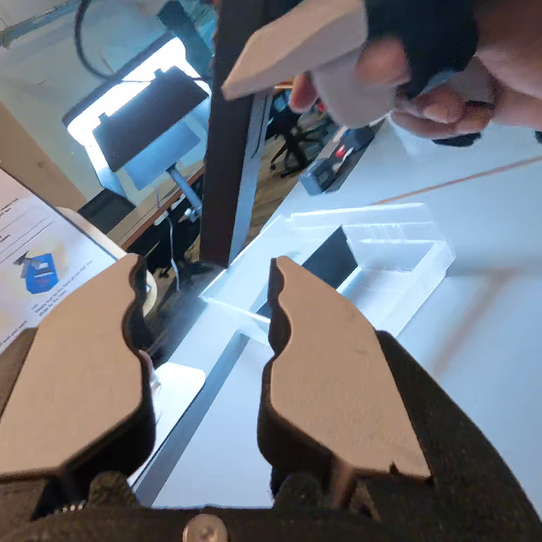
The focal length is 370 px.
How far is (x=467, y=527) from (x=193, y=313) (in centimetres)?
84.7

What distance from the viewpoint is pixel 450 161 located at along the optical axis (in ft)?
2.381

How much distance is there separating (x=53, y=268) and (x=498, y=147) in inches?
28.76

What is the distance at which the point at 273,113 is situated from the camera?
139.84 inches

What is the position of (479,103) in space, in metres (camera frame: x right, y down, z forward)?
(0.099, -0.082, 0.208)

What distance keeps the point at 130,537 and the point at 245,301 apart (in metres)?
0.647

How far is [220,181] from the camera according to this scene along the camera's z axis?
0.665 feet

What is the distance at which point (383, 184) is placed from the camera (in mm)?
804

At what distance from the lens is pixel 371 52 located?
0.152 m

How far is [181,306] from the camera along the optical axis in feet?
2.965

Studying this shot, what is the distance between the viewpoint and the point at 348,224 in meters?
0.573

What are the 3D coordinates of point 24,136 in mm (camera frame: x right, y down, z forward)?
(-3113, -1678, 4229)

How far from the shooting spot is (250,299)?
0.694 metres

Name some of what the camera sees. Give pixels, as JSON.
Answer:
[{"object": "clear plastic tray", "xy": [402, 250]}, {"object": "black power strip", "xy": [335, 164]}]

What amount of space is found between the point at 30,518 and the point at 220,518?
2.8 centimetres
